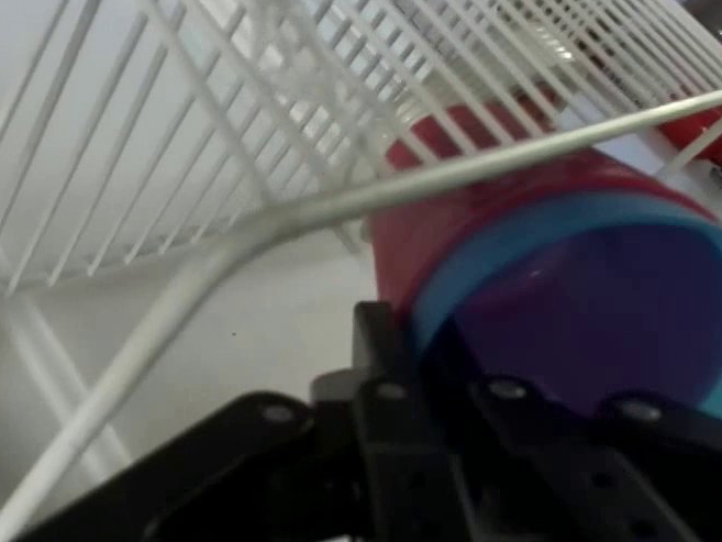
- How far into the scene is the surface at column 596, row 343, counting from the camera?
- about 19.9 centimetres
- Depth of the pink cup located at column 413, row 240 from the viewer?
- about 16.5 centimetres
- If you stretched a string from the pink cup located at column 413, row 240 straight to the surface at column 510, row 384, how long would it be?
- about 4.4 centimetres
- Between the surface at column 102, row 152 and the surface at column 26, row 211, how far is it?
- about 4.4 centimetres
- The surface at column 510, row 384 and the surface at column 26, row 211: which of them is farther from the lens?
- the surface at column 26, row 211
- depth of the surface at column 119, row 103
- about 30.3 centimetres
